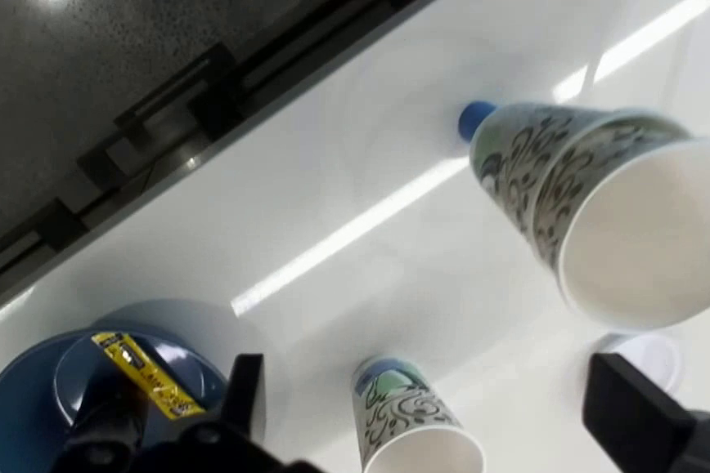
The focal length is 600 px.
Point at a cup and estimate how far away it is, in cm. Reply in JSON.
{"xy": [630, 198], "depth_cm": 31.4}
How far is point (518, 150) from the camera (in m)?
0.308
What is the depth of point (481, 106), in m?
0.415
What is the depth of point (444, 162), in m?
0.437
